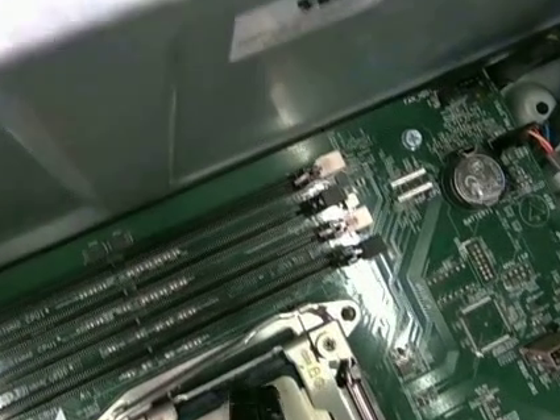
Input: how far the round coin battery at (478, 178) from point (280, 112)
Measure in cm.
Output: 9.2cm
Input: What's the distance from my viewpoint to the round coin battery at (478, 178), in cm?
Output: 20.0cm
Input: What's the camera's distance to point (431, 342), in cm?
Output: 19.4cm
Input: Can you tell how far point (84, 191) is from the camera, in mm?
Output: 135mm
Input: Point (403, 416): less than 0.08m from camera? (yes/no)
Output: No
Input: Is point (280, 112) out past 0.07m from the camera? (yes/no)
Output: Yes
